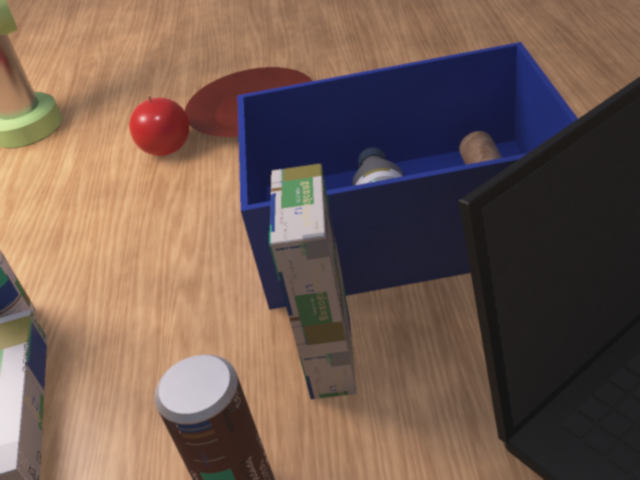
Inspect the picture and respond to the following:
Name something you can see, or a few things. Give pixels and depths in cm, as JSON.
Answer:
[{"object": "box", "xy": [312, 279], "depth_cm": 49.9}]

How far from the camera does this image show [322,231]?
18.79 inches

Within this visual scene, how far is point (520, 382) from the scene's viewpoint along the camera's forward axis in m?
0.501

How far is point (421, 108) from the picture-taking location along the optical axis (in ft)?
2.538

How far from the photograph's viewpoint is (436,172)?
59.4 centimetres

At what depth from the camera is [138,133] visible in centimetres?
86.9

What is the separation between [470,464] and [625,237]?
0.201 meters

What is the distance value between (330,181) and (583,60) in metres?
0.389

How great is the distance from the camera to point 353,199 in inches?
23.61

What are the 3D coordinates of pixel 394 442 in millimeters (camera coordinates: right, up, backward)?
(57, -154, -545)

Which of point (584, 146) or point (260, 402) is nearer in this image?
point (584, 146)

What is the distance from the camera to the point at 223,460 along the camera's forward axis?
0.456 m

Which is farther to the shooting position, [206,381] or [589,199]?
[589,199]

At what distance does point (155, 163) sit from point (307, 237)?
47.8 cm

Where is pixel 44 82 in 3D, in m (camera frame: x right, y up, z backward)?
(-0.436, 0.250, -1.133)

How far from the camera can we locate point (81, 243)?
797 mm

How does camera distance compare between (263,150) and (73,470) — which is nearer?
(73,470)

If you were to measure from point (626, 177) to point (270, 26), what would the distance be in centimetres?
78.7
